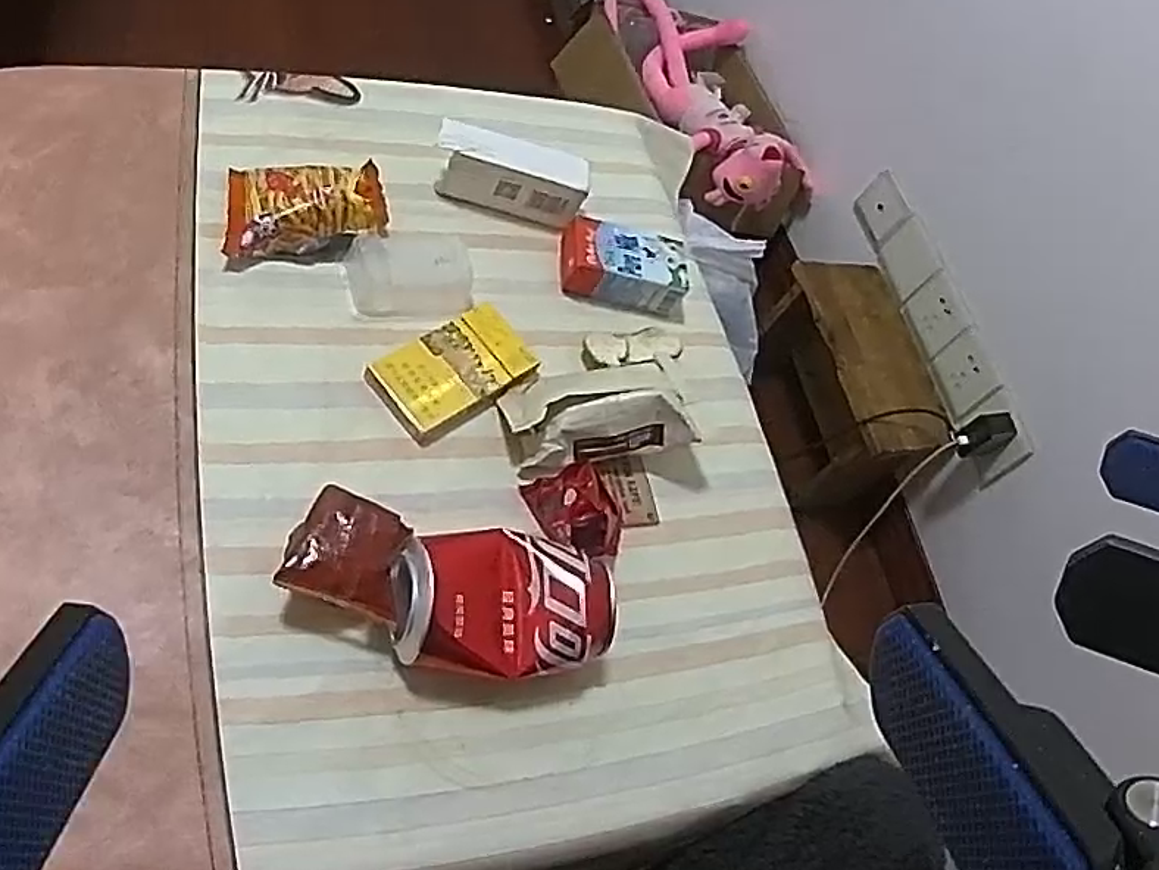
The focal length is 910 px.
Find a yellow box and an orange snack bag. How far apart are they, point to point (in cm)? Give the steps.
Yellow box: pixel (452, 370), depth ~ 54.4 cm
Orange snack bag: pixel (305, 211), depth ~ 55.5 cm
Difference across the image ~ 13.6 cm
Depth difference = 55.5 - 54.4 = 1.1 cm
Distance = sqrt(difference across the image**2 + depth difference**2) = sqrt(13.6**2 + 1.1**2) = 13.6 cm
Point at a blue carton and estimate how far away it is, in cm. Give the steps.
Pixel: (627, 262)
Opposite edges: (559, 250), (689, 288)
Apparent size = sqrt((689 - 559)**2 + (288 - 250)**2) = 135 px
Actual size ~ 9.5 cm
Depth = focal length * actual size / apparent size = 910 * 9.5 / 135 = 64.0 cm
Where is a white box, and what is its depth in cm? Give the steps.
Pixel: (512, 171)
Opposite edges: (446, 159), (586, 199)
Apparent size = sqrt((586 - 446)**2 + (199 - 159)**2) = 146 px
Actual size ~ 10.2 cm
Depth = focal length * actual size / apparent size = 910 * 10.2 / 146 = 63.6 cm
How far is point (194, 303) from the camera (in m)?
0.525
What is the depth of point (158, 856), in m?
0.349
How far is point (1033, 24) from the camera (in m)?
0.889
